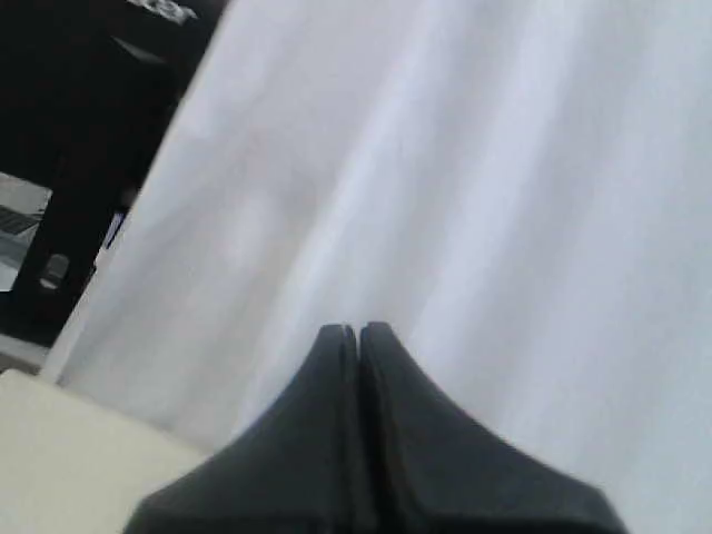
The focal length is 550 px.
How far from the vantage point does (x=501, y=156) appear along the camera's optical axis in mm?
674

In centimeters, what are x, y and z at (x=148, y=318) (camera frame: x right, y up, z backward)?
(-23.7, -8.8, -63.6)

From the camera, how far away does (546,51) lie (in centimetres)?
66.6

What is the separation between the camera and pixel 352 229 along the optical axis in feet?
2.160

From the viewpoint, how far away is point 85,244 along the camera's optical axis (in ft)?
2.625

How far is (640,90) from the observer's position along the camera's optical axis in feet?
2.221

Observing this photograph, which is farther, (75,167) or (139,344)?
(75,167)

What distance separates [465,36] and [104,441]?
61.5 cm

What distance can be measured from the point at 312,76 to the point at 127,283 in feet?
1.044

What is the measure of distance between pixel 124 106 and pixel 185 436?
466mm

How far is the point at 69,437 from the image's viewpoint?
0.568 meters

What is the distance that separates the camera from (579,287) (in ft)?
2.331

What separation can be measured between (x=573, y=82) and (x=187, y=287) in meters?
0.524

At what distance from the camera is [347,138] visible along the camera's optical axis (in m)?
0.649

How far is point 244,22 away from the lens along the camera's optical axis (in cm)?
62.2

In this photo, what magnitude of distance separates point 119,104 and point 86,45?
0.297ft

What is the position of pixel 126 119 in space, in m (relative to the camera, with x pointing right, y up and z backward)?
(-0.328, 0.177, -0.794)

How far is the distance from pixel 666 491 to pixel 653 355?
0.198m

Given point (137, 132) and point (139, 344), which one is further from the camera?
point (137, 132)

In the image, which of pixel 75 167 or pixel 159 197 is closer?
pixel 159 197

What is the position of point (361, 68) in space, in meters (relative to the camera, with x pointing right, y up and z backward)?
(0.008, 0.204, -0.643)
